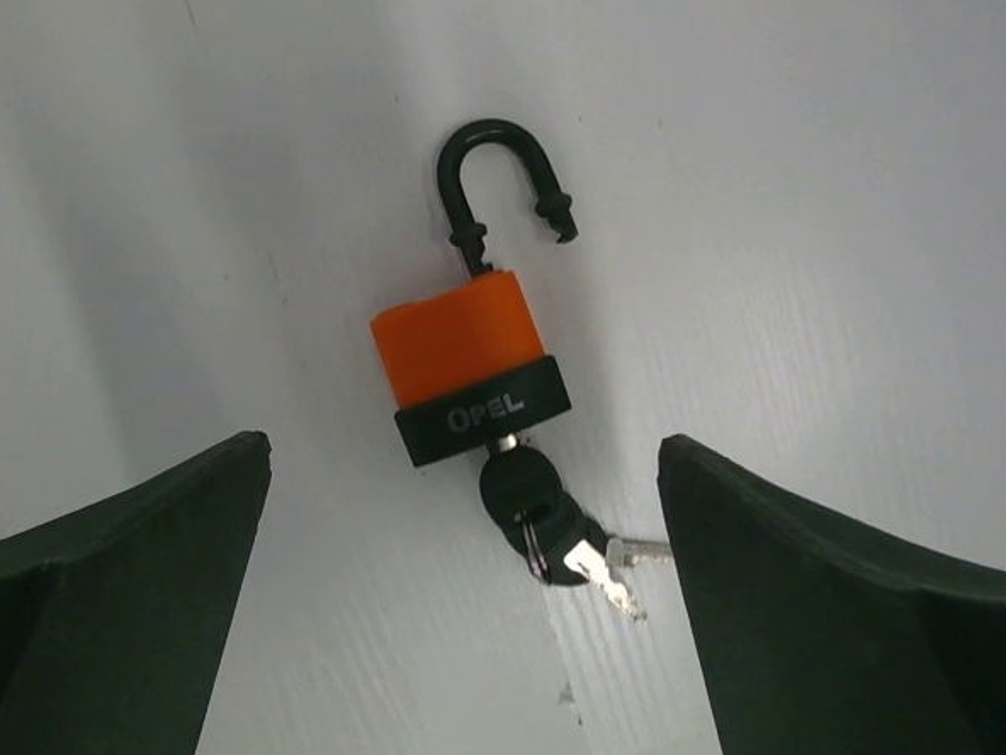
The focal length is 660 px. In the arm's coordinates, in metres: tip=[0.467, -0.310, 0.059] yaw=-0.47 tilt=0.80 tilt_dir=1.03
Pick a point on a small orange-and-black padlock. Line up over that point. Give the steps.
Small orange-and-black padlock: at (474, 380)
Going straight down, the gripper lands at: (455, 430)
Offset right in the image ≈ 0.005 m
Offset up in the image ≈ 0.013 m
Image right, in the arm's axes = (cos(yaw), sin(yaw)) = (cos(-0.47), sin(-0.47)) = (0.892, -0.453)
Image up, in the arm's axes = (-sin(yaw), cos(yaw)) = (0.453, 0.892)
Move = offset right × image right + offset up × image up = 0.005 × (0.892, -0.453) + 0.013 × (0.453, 0.892) = (0.010, 0.009) m
Target = tip + move = (0.467, -0.310) + (0.010, 0.009) = (0.477, -0.301) m
Distance to move = √(0.010² + 0.009²) = 0.013 m
Lined up to begin with (within 0.02 m)? 0.013 < 0.02, so yes
